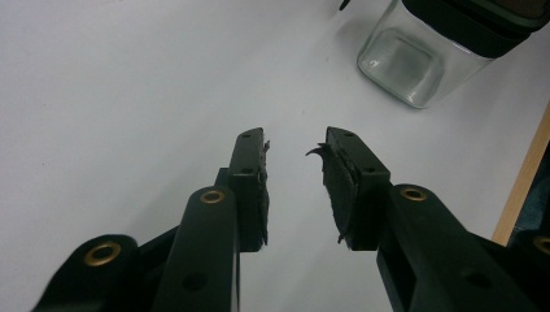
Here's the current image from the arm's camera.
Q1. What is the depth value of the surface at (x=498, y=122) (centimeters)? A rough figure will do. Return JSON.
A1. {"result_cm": 24}

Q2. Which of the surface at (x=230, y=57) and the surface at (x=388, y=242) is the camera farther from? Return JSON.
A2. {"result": "surface at (x=230, y=57)"}

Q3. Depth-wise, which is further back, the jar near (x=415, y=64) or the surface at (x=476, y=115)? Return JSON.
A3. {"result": "surface at (x=476, y=115)"}

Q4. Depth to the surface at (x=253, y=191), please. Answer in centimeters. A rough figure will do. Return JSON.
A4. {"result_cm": 8}

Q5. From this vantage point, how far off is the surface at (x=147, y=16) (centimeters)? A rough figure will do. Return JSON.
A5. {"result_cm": 21}

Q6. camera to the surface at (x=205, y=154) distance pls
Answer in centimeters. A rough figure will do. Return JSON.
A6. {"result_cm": 19}

